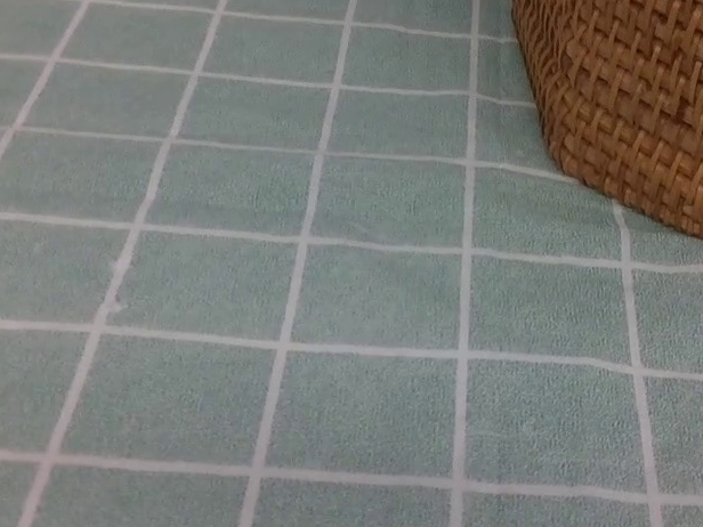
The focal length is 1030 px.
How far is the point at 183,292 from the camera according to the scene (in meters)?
0.29

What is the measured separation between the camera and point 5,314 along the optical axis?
286 millimetres

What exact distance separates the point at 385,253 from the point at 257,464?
0.08 meters

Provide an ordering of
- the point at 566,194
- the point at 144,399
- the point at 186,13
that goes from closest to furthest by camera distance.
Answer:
1. the point at 144,399
2. the point at 566,194
3. the point at 186,13

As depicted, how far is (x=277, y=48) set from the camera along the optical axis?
370mm

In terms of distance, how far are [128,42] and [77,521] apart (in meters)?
0.18

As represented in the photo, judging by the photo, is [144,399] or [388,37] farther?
[388,37]

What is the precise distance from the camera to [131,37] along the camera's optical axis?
37.1cm

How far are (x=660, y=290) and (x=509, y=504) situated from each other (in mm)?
87

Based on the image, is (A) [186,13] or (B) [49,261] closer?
(B) [49,261]

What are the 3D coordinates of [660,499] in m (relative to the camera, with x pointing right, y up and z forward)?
(0.075, -0.058, 0.247)

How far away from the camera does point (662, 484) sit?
9.82 inches

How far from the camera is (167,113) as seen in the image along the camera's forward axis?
1.128 ft

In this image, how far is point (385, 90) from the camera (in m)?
0.36

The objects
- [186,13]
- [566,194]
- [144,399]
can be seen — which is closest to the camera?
[144,399]

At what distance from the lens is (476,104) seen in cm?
35.2

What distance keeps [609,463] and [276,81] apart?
177mm

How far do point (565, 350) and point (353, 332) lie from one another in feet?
0.19

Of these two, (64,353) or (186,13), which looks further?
(186,13)

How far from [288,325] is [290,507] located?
5.5 centimetres

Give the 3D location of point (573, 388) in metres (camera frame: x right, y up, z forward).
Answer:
(0.059, -0.033, 0.270)

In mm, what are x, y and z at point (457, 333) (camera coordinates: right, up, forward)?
(29, -19, 282)

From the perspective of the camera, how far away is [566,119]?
32.1cm
